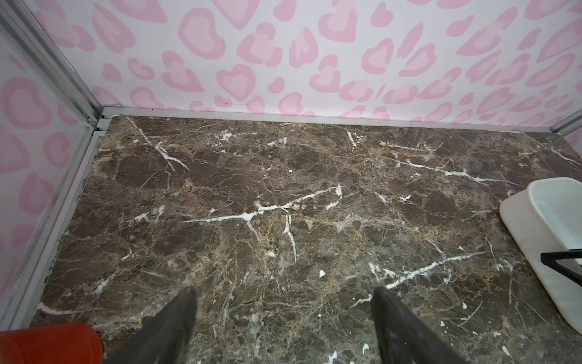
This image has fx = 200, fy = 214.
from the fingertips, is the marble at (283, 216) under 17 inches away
Yes
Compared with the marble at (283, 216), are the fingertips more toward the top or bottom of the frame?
Bottom
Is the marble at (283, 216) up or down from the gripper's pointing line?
Down
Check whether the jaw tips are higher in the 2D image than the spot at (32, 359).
Yes
